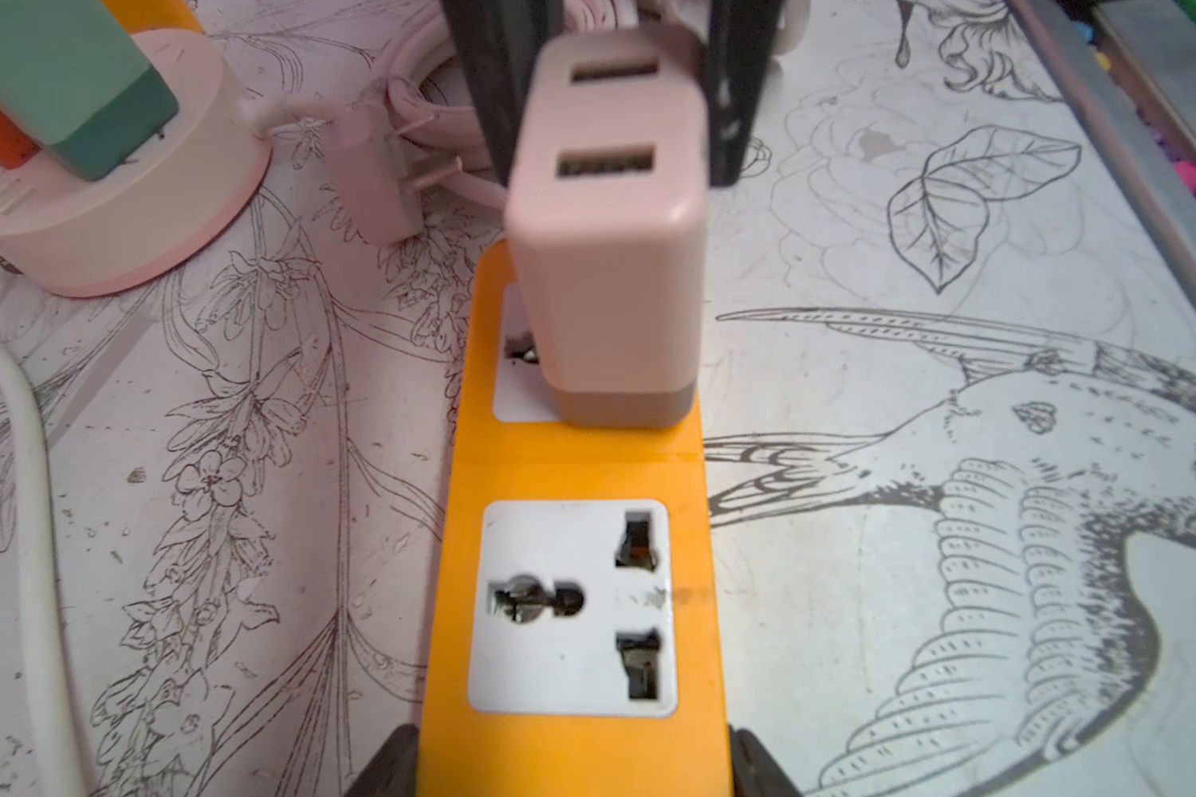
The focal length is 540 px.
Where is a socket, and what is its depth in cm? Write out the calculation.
Location: (581, 473)
Edge pixels: (436, 591), (715, 591)
Size in pixels = 715 - 436 = 279 px
True size ≈ 4.7 cm
Depth = focal length × true size / size in pixels = 540 × 4.7 / 279 = 9.1 cm
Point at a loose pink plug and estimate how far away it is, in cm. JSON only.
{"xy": [374, 174], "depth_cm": 15.8}
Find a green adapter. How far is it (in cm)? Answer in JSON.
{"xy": [51, 75], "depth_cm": 14.4}
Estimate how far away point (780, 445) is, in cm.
13.1
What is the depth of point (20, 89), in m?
0.14
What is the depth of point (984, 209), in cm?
15.0
